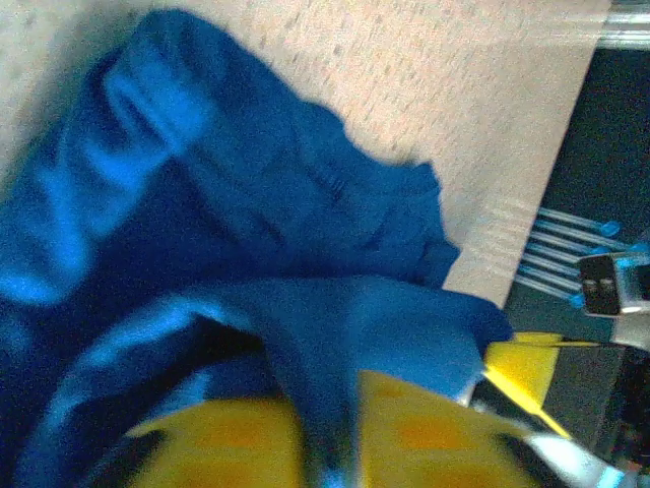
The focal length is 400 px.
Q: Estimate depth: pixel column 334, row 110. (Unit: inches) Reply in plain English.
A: The camera sees pixel column 334, row 110 at a depth of 6.9 in.
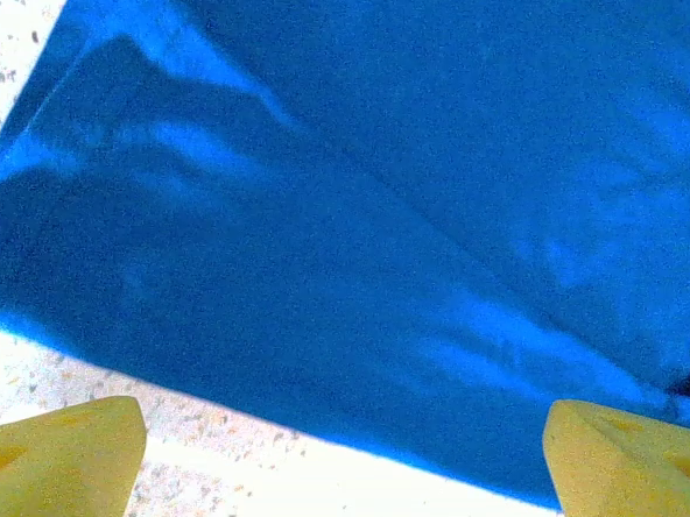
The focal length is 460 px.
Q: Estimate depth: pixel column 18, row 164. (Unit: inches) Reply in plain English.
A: The camera sees pixel column 18, row 164 at a depth of 5.1 in.
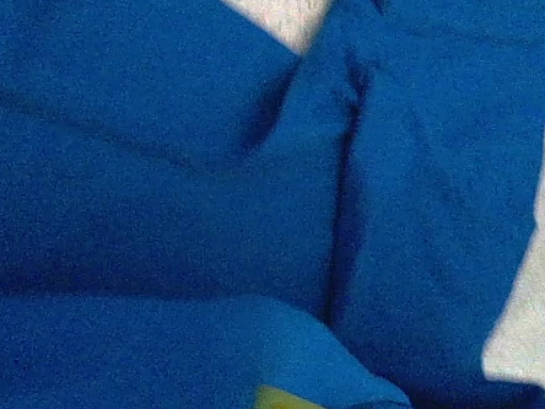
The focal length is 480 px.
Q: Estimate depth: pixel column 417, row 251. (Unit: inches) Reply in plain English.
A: The camera sees pixel column 417, row 251 at a depth of 11.5 in.
